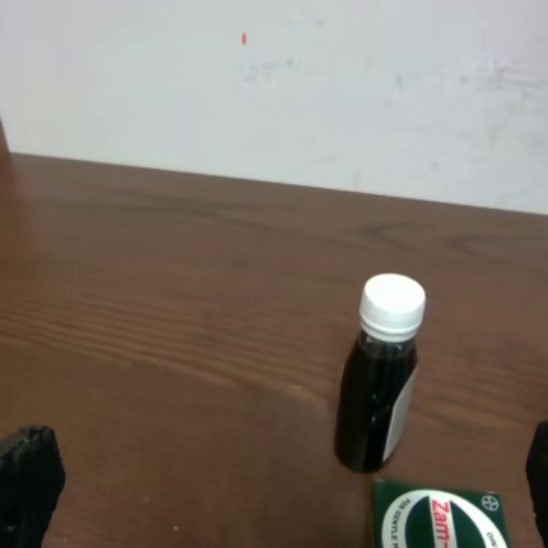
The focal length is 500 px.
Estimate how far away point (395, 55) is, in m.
0.52
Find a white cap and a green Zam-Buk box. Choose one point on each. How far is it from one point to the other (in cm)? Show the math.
White cap: pixel (393, 297), depth: about 22.9 cm
Green Zam-Buk box: pixel (423, 518), depth: about 22.6 cm
Offset in the image plane: about 10.2 cm
Depth offset = 22.9 - 22.6 = 0.3 cm
Total distance = sqrt(offset in the image plane^2 + depth offset^2) = sqrt(10.2^2 + 0.3^2) = 10.2 cm
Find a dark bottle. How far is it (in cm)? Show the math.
Location: (382, 360)
Edge pixels: (346, 365), (413, 381)
Apparent size = sqrt((413 - 346)^2 + (381 - 365)^2) = 69 px
Real size: about 3.4 cm
Depth = focal length * real size / apparent size = 500 * 3.4 / 69 = 24.6 cm
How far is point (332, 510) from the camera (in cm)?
25.7
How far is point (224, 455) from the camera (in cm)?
28.4
